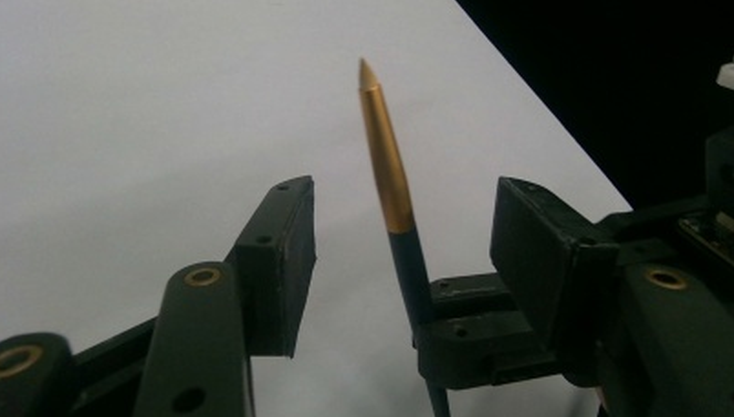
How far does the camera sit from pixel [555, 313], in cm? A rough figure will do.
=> About 8cm.
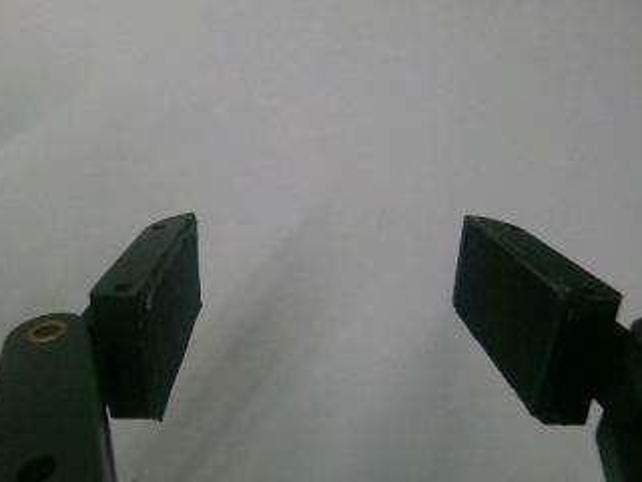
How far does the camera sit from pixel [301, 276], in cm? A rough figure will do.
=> About 16cm.
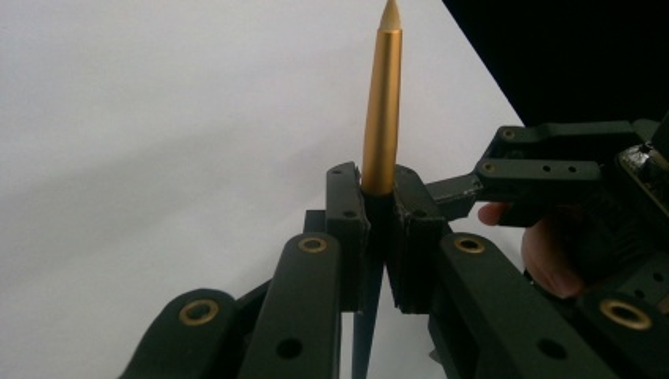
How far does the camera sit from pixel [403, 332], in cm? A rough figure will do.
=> About 21cm.
